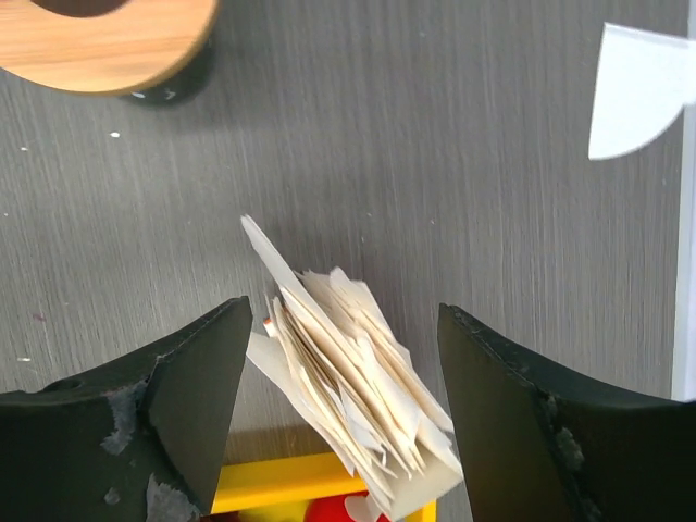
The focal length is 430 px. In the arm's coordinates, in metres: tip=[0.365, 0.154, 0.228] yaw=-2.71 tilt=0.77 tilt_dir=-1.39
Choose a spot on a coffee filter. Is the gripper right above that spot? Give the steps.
Coffee filter: at (636, 91)
Going straight down, the gripper lands at: (286, 248)
Offset right in the image ≈ 0.326 m
Offset up in the image ≈ 0.145 m
Image right, in the arm's axes = (cos(yaw), sin(yaw)) = (cos(-2.71), sin(-2.71)) = (-0.908, -0.418)
Image up, in the arm's axes = (-sin(yaw), cos(yaw)) = (0.418, -0.908)
Move = offset right · image right + offset up · image up = 0.326 · (-0.908, -0.418) + 0.145 · (0.418, -0.908) = (-0.235, -0.268) m
New position = tip + move = (0.365, 0.154) + (-0.235, -0.268) = (0.130, -0.114) m
Length of the move = √((-0.235)² + (-0.268)²) = 0.356 m
Lined up (within 0.02 m)? 0.356 ≥ 0.02, so no
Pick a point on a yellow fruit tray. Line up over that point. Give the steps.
Yellow fruit tray: at (284, 483)
Going straight down, the gripper lands at: (286, 248)
Offset right in the image ≈ -0.008 m
Offset up in the image ≈ -0.179 m
Image right, in the arm's axes = (cos(yaw), sin(yaw)) = (cos(-2.71), sin(-2.71)) = (-0.908, -0.418)
Image up, in the arm's axes = (-sin(yaw), cos(yaw)) = (0.418, -0.908)
Move = offset right · image right + offset up · image up = -0.008 · (-0.908, -0.418) + (-0.179) · (0.418, -0.908) = (-0.068, 0.166) m
New position = tip + move = (0.365, 0.154) + (-0.068, 0.166) = (0.297, 0.320) m
Length of the move = √((-0.068)² + 0.166²) = 0.179 m
Already lined up (within 0.02 m)? 0.179 ≥ 0.02, so no
